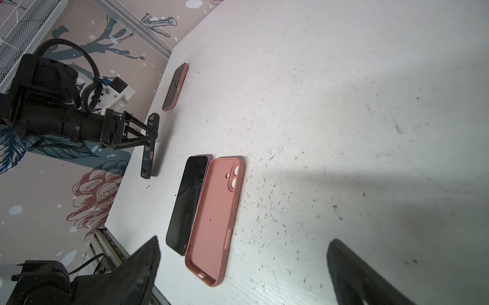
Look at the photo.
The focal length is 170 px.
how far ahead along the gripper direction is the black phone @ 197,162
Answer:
~8.0 inches.
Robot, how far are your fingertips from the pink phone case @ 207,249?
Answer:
~6.4 inches.
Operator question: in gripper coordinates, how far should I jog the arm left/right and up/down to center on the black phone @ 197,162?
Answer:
Left: 3.1 inches / down: 2.7 inches.
